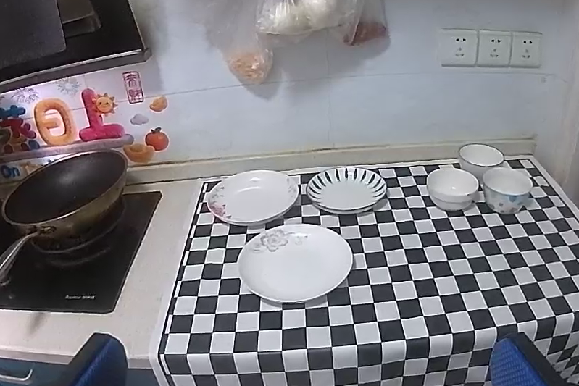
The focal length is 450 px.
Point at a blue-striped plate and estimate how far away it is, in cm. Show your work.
Pixel: (348, 190)
Edges: (306, 190), (386, 190)
Span in the image = 386 − 306 = 80 px
Real span ≈ 19.1 cm
Depth = focal length × real span / span in the image = 450 × 19.1 / 80 = 107.4 cm
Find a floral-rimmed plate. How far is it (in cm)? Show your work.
Pixel: (251, 197)
Edges: (204, 200), (296, 200)
Span in the image = 296 − 204 = 92 px
Real span ≈ 22.6 cm
Depth = focal length × real span / span in the image = 450 × 22.6 / 92 = 110.5 cm
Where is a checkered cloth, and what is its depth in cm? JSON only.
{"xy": [449, 293], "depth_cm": 77.7}
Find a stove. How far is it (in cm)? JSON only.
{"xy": [87, 286], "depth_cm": 85.5}
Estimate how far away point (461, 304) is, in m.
0.75
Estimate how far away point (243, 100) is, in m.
1.08
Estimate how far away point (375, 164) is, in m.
1.16
